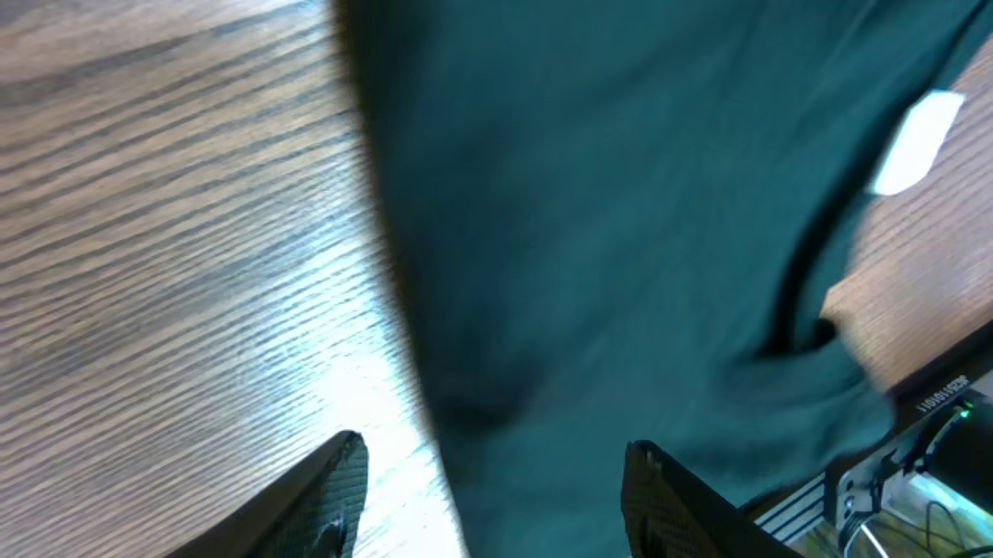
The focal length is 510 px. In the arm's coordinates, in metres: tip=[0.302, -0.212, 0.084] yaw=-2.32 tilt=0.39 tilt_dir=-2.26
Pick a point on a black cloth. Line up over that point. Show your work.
Black cloth: pixel (629, 144)
Spot straight below the gripper: (393, 270)
Gap right in the image ≈ 0.093 m
Gap up in the image ≈ 0.037 m
Image right, in the arm's axes = (cos(yaw), sin(yaw)) = (cos(-2.32), sin(-2.32)) = (-0.681, -0.732)
Image up, in the arm's axes = (-sin(yaw), cos(yaw)) = (0.732, -0.681)
Move = gap right × image right + gap up × image up = 0.093 × (-0.681, -0.732) + 0.037 × (0.732, -0.681) = (-0.036, -0.093) m
Goal = tip + move = (0.302, -0.212) + (-0.036, -0.093) = (0.266, -0.305) m
Distance to move = √((-0.036)² + (-0.093)²) = 0.100 m
Lined up already (within 0.02 m)? 0.100 ≥ 0.02, so no
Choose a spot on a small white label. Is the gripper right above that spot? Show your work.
Small white label: pixel (922, 130)
Spot straight below the gripper: (393, 270)
Gap right in the image ≈ 0.269 m
Gap up in the image ≈ 0.035 m
Image right, in the arm's axes = (cos(yaw), sin(yaw)) = (cos(-2.32), sin(-2.32)) = (-0.681, -0.732)
Image up, in the arm's axes = (-sin(yaw), cos(yaw)) = (0.732, -0.681)
Move = gap right × image right + gap up × image up = 0.269 × (-0.681, -0.732) + 0.035 × (0.732, -0.681) = (-0.158, -0.221) m
Goal = tip + move = (0.302, -0.212) + (-0.158, -0.221) = (0.144, -0.433) m
Distance to move = √((-0.158)² + (-0.221)²) = 0.272 m
Lined up (within 0.02 m)? 0.272 ≥ 0.02, so no
